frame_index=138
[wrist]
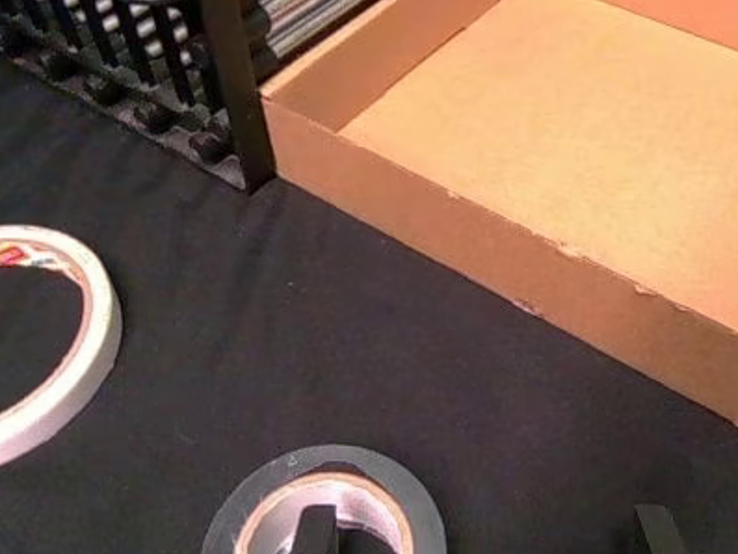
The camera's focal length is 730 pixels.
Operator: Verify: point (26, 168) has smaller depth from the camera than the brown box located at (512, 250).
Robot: Nope.
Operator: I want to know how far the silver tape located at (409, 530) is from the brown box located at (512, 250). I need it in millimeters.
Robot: 92
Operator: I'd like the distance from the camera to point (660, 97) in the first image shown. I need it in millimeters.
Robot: 315
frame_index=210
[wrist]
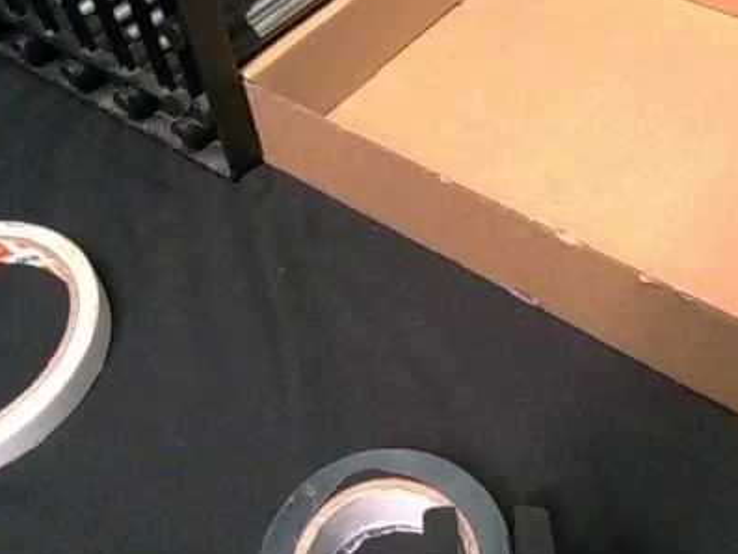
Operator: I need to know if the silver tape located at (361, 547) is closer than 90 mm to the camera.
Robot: Nope.
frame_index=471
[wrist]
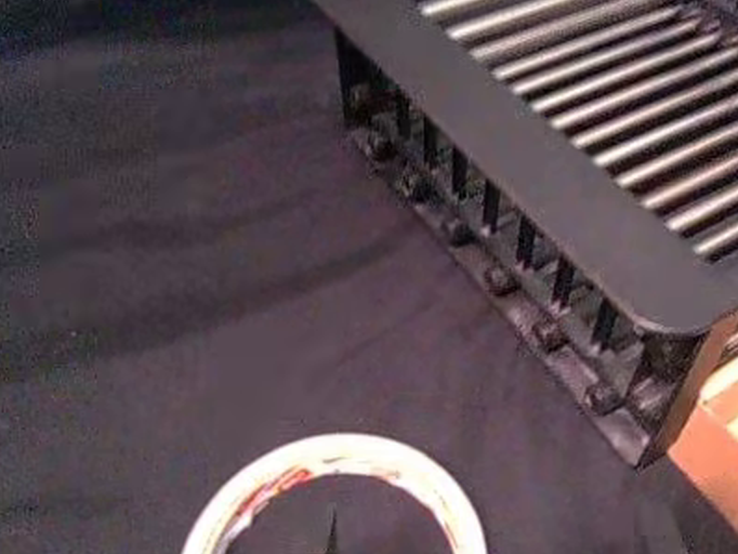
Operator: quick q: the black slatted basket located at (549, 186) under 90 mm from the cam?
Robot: Nope.
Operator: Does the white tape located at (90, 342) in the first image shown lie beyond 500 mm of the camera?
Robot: Nope.
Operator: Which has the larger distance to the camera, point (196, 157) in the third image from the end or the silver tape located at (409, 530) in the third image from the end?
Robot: point (196, 157) in the third image from the end
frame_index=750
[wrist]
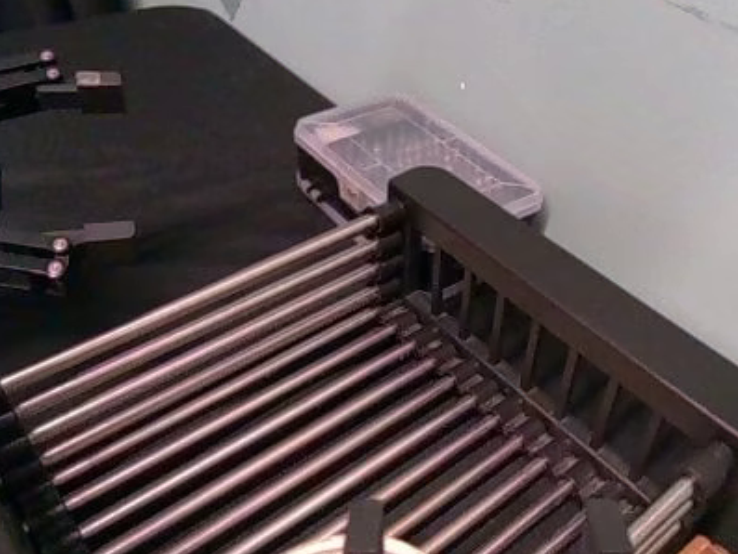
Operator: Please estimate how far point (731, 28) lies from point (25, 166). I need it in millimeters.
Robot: 470
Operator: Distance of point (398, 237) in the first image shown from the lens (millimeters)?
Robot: 270
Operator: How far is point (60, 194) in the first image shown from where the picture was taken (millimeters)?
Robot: 302
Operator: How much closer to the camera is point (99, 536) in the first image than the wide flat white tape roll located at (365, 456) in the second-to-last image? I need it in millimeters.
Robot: 37
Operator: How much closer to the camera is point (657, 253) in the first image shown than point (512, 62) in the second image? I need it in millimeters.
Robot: 53
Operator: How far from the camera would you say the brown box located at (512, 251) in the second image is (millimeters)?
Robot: 220
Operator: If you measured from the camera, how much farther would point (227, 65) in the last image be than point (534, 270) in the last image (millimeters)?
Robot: 366
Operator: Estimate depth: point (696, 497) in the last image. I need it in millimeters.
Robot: 244
